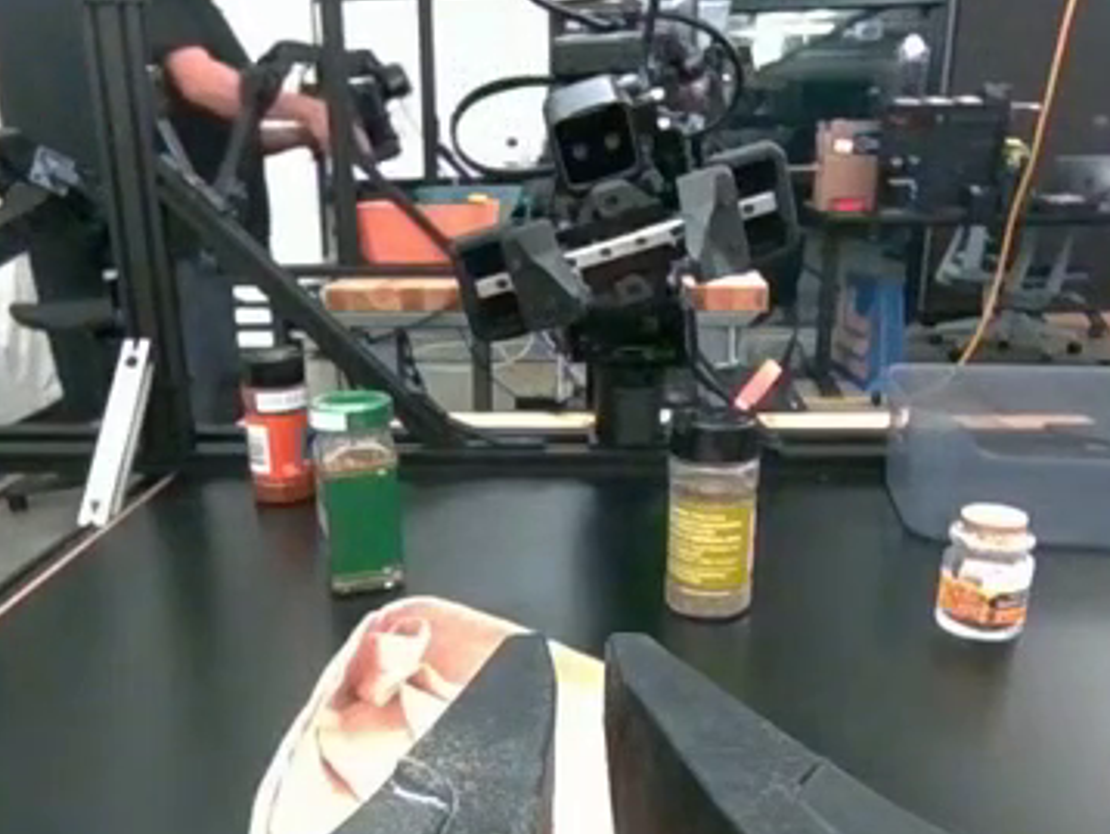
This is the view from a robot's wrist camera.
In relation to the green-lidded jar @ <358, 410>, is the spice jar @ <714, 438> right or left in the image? right
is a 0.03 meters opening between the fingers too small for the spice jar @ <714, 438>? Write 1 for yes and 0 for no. 1
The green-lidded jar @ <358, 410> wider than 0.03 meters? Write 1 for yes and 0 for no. 1
